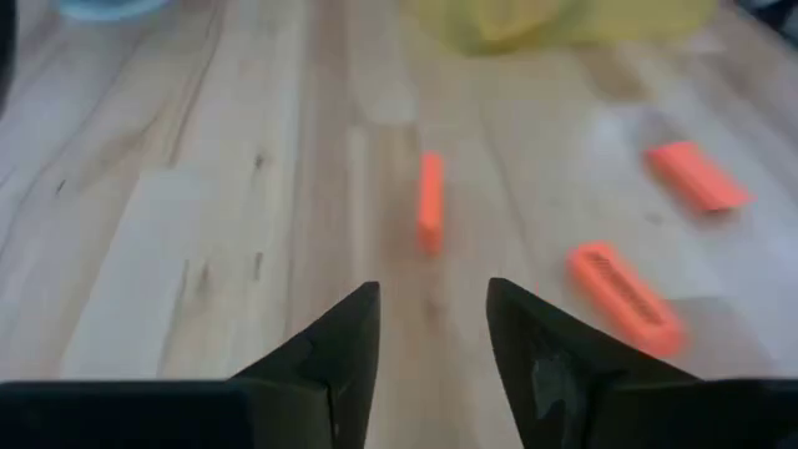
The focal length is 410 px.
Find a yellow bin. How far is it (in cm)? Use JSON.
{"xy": [480, 25], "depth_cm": 31.0}
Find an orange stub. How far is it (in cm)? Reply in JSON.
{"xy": [430, 187], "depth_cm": 21.8}
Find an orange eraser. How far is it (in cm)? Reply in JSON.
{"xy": [639, 311], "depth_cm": 18.1}
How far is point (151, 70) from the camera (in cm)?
32.2
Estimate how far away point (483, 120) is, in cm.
27.9
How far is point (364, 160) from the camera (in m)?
0.256
